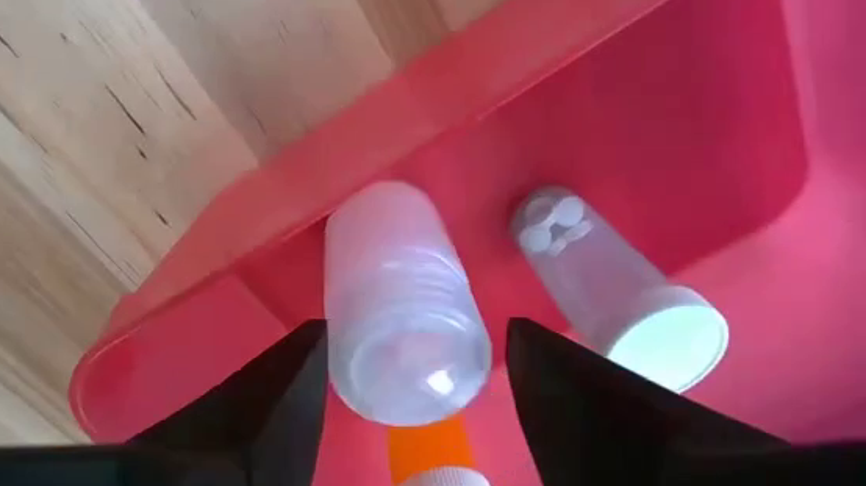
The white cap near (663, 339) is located 49 mm from the end effector's fingertips.
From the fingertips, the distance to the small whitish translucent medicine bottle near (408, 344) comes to 18 mm.
